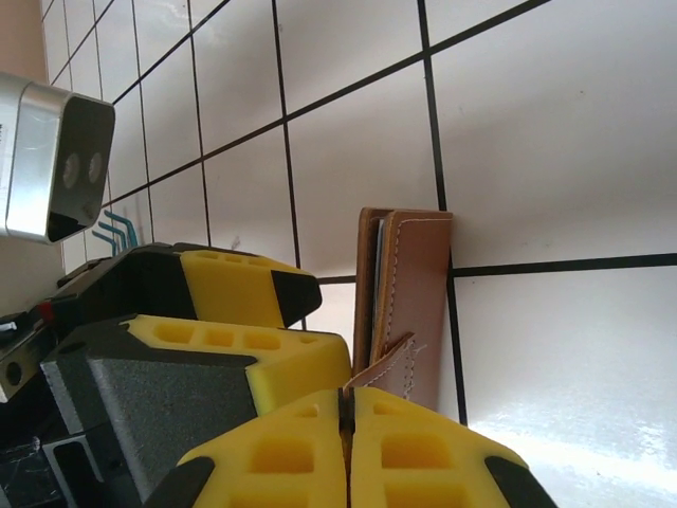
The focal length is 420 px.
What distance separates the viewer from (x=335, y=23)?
0.733 feet

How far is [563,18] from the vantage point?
0.15 m

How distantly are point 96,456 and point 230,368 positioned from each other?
0.04 meters

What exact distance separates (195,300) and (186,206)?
0.19 m

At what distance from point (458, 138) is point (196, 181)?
0.735ft

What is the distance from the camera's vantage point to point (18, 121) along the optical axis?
0.11m

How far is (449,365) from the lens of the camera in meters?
0.19

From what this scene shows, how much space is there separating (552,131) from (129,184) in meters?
0.40

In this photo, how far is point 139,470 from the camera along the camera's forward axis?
100 millimetres

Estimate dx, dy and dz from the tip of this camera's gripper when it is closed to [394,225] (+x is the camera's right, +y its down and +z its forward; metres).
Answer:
(0.014, -0.044, 0.028)

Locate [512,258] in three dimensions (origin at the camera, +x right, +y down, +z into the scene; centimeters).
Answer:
(7.0, 0.0, 16.7)

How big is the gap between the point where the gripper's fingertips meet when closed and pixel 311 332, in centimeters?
3.7

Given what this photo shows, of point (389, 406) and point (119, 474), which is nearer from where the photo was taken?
point (389, 406)

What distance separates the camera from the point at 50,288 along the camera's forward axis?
14.2cm

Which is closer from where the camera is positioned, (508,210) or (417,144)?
(508,210)

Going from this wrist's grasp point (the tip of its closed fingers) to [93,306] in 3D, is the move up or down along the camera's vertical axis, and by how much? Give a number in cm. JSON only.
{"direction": "up", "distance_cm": 1.9}

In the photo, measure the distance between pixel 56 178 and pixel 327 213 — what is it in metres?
0.14

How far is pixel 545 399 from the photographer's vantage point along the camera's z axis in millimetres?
162

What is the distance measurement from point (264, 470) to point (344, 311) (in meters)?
0.16

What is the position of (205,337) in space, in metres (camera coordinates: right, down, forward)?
(-0.036, 0.021, 0.112)

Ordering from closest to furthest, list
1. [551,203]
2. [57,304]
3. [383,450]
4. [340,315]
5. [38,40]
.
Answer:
[383,450] → [57,304] → [551,203] → [340,315] → [38,40]

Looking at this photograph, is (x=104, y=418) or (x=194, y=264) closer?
(x=104, y=418)

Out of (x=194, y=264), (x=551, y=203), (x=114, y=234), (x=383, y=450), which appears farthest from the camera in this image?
(x=114, y=234)

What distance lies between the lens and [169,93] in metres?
0.35

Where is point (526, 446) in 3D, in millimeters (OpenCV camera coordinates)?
(76, 76, 167)

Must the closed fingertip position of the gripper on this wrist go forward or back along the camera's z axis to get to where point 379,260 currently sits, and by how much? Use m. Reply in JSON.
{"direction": "forward", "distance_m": 0.028}

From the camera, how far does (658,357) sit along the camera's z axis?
0.14 metres
